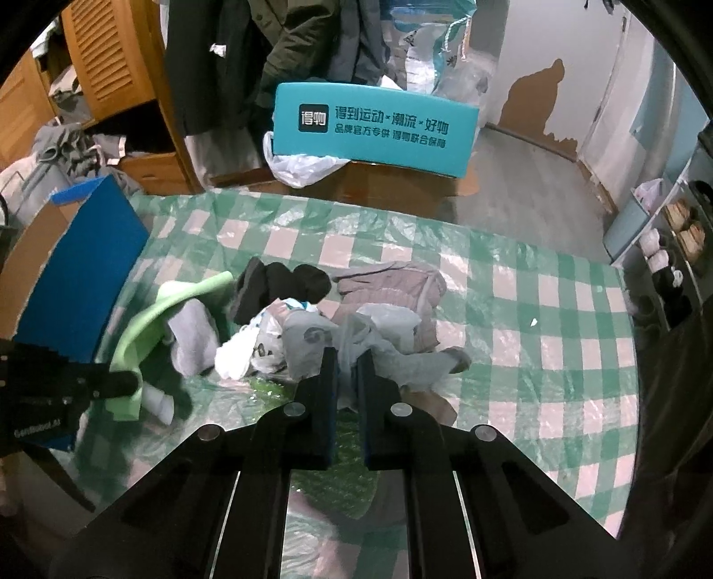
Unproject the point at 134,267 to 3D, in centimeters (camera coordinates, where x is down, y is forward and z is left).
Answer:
(-2.7, 27.5, 26.8)

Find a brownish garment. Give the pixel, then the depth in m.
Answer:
(392, 285), 0.197 m

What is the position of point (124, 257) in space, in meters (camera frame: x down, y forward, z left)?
(-0.038, 0.261, 0.276)

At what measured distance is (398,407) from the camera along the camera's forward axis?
0.078 m

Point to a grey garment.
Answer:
(392, 351)

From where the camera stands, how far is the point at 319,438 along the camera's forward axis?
2.67 inches

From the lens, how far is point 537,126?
105.1cm

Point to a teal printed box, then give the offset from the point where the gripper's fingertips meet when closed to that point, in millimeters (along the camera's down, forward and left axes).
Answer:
[374, 124], offset (-301, 259, -46)

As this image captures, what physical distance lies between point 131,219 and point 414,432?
36.9cm

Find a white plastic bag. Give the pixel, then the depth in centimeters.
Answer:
[303,167], 43.8 centimeters

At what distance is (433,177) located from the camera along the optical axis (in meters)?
0.455

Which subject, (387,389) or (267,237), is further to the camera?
(267,237)

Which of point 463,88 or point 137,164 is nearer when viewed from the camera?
point 463,88

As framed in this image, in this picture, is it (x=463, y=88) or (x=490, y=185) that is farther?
(x=490, y=185)

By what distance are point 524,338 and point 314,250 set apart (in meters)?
0.231

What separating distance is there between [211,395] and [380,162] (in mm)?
421

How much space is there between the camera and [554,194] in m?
0.915

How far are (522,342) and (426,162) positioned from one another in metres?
0.331

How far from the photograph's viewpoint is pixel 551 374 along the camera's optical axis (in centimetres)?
20.6

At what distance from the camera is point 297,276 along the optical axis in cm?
23.3

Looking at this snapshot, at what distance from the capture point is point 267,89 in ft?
1.207
